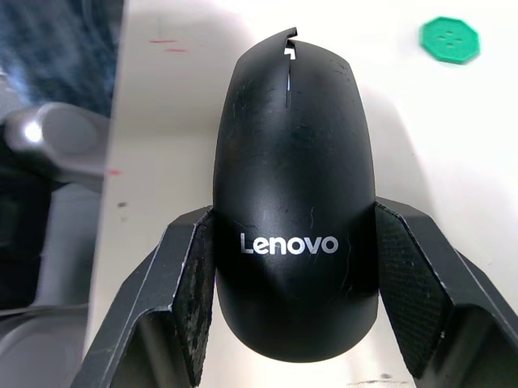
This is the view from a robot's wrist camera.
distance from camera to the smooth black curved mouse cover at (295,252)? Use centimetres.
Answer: It's about 7.9 centimetres away.
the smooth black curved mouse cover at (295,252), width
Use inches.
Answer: Best guess: 1.9 inches.
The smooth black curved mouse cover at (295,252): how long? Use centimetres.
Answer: I'd guess 10.6 centimetres.
